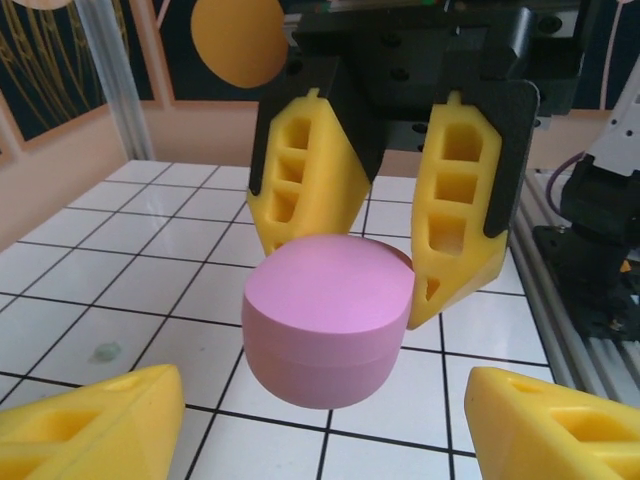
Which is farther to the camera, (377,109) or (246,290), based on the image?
(377,109)

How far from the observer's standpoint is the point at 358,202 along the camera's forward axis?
0.159 meters

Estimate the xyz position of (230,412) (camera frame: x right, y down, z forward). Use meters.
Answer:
(-0.077, 0.150, 0.348)

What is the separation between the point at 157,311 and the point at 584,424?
1.476 ft

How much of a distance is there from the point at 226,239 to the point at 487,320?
35.6 cm

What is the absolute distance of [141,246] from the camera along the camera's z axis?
1.831 ft

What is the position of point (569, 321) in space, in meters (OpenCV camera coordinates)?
(0.271, 0.085, 0.423)

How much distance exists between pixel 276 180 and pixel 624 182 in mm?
394

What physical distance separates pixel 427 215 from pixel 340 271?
3.1 cm

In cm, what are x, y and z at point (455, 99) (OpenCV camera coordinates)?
(3.7, -3.8, 10.6)

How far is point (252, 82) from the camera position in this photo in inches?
29.12

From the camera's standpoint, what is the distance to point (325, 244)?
112mm

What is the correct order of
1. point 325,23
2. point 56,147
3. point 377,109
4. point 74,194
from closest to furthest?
point 325,23 < point 377,109 < point 56,147 < point 74,194

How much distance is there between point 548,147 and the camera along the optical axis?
0.704 meters

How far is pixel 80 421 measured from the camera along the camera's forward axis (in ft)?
0.226

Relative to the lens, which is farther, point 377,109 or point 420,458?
point 420,458

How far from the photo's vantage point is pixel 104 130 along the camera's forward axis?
761mm

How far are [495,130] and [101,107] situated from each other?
0.826m

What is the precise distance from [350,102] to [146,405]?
110mm

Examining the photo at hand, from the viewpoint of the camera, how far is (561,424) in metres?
0.069

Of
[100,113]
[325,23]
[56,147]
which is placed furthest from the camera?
[100,113]

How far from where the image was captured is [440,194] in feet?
0.371

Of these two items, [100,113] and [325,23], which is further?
[100,113]
